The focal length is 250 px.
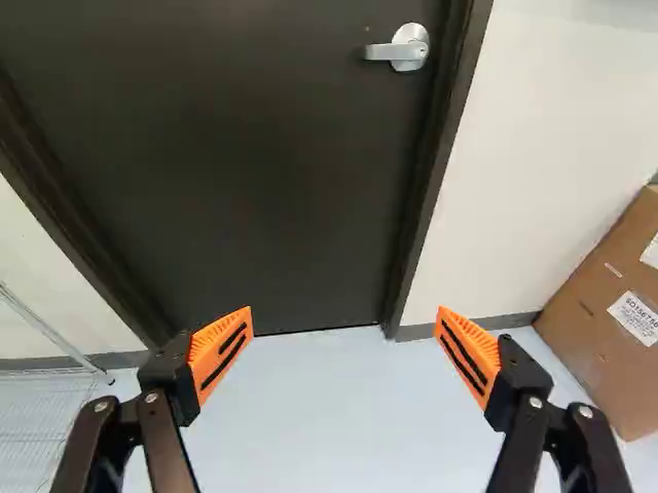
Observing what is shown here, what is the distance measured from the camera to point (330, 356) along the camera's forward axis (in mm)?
1032

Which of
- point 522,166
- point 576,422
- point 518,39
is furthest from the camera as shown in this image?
point 522,166

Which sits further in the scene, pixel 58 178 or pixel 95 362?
pixel 95 362

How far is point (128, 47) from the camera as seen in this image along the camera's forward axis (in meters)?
0.47

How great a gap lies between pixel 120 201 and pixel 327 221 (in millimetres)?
562

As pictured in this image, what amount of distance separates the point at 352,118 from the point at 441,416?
3.305ft

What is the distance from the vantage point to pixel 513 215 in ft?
2.47

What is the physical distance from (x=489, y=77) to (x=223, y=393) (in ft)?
3.97

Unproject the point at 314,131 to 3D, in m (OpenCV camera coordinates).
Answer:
(-0.058, -0.306, 0.597)

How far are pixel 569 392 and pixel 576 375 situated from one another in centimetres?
8.6

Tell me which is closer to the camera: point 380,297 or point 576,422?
point 576,422

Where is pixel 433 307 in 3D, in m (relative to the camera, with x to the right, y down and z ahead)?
(0.394, 0.207, 1.015)

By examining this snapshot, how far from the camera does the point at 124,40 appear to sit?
45.8 centimetres

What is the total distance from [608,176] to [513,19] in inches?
22.37

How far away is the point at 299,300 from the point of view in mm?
990

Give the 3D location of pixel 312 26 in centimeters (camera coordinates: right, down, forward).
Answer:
(-5.0, -45.1, 47.1)

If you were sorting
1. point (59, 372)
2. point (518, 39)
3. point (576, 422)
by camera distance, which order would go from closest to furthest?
point (576, 422) < point (518, 39) < point (59, 372)

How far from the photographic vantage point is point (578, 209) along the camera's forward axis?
0.76 meters

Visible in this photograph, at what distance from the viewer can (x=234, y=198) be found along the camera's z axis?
2.243 ft

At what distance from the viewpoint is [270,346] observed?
105.6cm

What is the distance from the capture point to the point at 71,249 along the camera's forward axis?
0.62m

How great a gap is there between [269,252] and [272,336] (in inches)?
18.42
